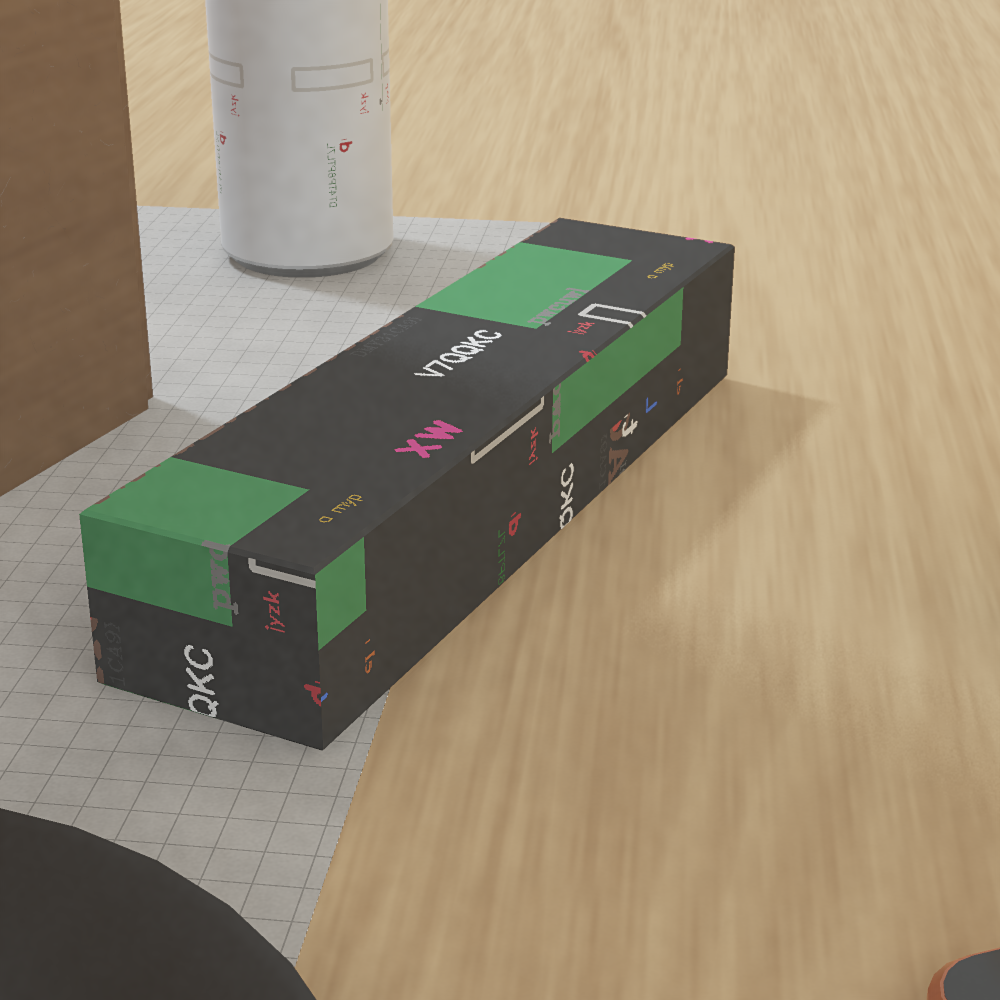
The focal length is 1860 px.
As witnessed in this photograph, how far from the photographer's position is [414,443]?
14.16 inches

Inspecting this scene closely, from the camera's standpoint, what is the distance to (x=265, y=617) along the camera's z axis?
322mm

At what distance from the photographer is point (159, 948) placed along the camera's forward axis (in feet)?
0.838

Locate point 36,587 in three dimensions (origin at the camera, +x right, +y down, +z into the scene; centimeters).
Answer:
(-9.6, 1.8, 38.4)

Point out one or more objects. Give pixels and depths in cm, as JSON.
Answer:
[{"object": "box", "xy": [400, 480], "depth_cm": 34.5}]

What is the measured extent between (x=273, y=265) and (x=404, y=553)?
0.233m

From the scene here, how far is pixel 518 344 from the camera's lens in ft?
1.337

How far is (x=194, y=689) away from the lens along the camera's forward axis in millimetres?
337

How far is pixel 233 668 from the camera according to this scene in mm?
331

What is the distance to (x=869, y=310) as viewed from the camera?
0.535m

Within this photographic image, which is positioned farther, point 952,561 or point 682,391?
point 682,391

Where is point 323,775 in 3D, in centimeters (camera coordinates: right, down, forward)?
(-3.1, 4.8, 32.3)

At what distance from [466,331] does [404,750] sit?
0.118 m

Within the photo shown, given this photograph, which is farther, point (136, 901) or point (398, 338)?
point (398, 338)

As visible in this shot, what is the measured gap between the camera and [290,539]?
32.3 centimetres

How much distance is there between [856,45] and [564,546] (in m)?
0.523

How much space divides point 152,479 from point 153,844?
7.3 cm

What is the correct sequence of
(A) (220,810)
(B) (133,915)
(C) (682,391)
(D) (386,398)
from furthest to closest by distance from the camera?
(C) (682,391), (D) (386,398), (A) (220,810), (B) (133,915)
